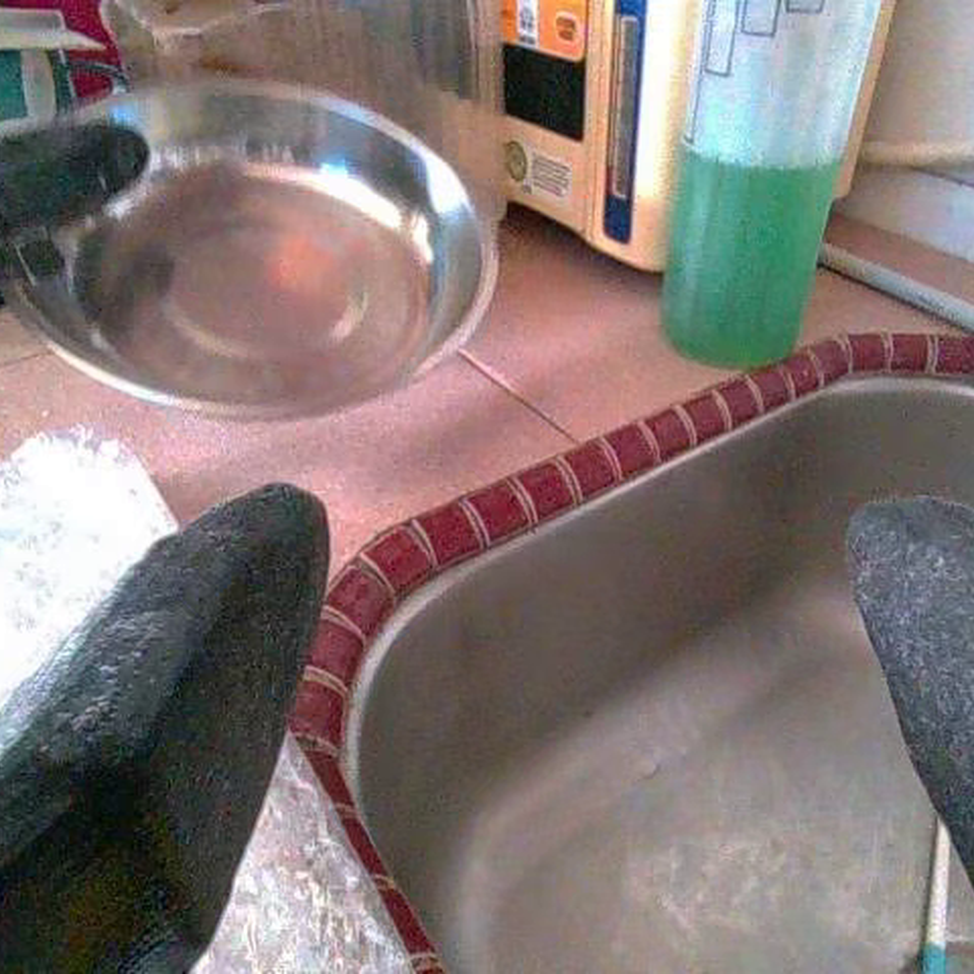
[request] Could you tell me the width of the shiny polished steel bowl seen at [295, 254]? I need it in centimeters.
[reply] around 13.5 cm
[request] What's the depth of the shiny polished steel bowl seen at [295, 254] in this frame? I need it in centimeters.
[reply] around 30.6 cm
